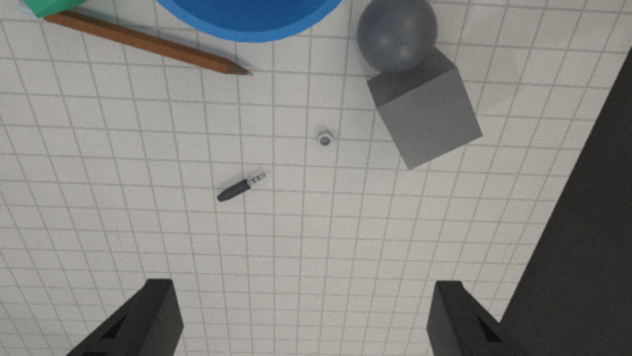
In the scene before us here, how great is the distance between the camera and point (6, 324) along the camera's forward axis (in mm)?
340

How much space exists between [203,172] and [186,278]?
4.10 inches

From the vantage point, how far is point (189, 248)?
0.969ft

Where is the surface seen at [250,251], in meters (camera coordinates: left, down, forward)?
(0.050, 0.057, 0.298)

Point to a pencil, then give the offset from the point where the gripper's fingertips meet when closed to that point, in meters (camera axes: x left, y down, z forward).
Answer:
(138, 41), offset (0.090, -0.108, 0.096)

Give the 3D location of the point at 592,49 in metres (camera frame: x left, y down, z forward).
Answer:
(-0.157, -0.072, 0.219)

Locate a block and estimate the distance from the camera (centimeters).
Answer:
(426, 110), 19.3 centimeters

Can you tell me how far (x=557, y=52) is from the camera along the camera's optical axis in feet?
0.722

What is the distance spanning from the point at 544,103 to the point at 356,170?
121 mm

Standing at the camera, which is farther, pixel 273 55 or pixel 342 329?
pixel 342 329

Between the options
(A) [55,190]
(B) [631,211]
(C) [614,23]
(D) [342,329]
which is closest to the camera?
(C) [614,23]

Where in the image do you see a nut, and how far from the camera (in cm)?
(326,143), 24.6 cm

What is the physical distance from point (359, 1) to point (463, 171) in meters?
0.130

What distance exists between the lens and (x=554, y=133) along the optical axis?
9.74 inches

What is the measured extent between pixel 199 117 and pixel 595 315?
71.3 centimetres

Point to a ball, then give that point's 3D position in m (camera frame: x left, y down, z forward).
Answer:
(397, 35), at (-0.037, -0.065, 0.176)

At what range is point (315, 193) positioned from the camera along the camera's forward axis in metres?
0.269

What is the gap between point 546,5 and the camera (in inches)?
8.13

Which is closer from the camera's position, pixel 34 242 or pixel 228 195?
pixel 228 195

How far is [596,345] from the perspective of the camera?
2.069 ft

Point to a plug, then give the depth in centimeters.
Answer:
(239, 188), 25.8 centimeters

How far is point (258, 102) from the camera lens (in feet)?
0.765
